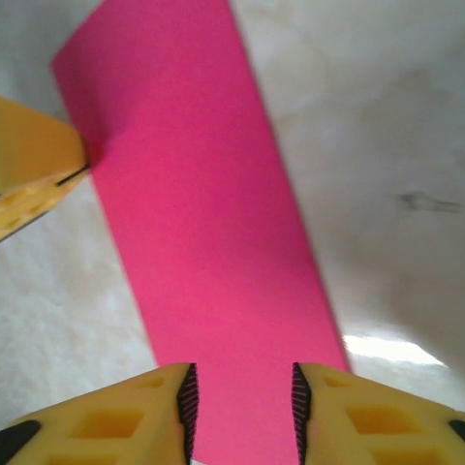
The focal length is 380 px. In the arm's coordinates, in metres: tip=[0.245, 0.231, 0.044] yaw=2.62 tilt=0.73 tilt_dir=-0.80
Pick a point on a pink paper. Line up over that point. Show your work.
Pink paper: pixel (156, 79)
Going straight down, the gripper lands at: (319, 326)
Offset right in the picture: about -0.072 m
Offset up in the picture: about 0.077 m
Picture right, in the arm's axes = (cos(yaw), sin(yaw)) = (cos(2.62), sin(2.62)) = (-0.867, 0.498)
Picture up, in the arm's axes = (-sin(yaw), cos(yaw)) = (-0.498, -0.867)
Move = offset right * picture right + offset up * picture up = -0.072 * (-0.867, 0.498) + 0.077 * (-0.498, -0.867) = (0.024, -0.103) m
Target = tip + move = (0.245, 0.231) + (0.024, -0.103) = (0.269, 0.128) m
Distance to move = sqrt(0.024^2 + (-0.103)^2) = 0.106 m
Lined up before the move (within 0.02 m)? 0.106 >= 0.02, so no
